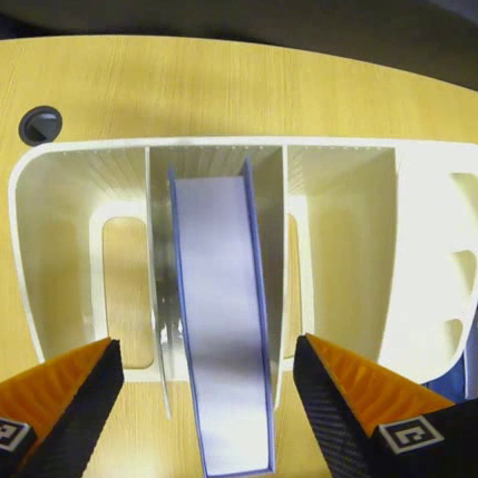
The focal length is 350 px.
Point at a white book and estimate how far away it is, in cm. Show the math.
Location: (215, 217)
Endpoints: (184, 326), (264, 317)
Size in pixels = √((264 - 184)² + (326 - 317)²) = 81 px
Actual size ≈ 3.1 cm
Distance from the camera = focal length · actual size / size in pixels = 350 · 3.1 / 81 = 13.4 cm
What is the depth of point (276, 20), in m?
0.364
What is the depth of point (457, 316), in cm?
23.1
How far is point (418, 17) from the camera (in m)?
0.302
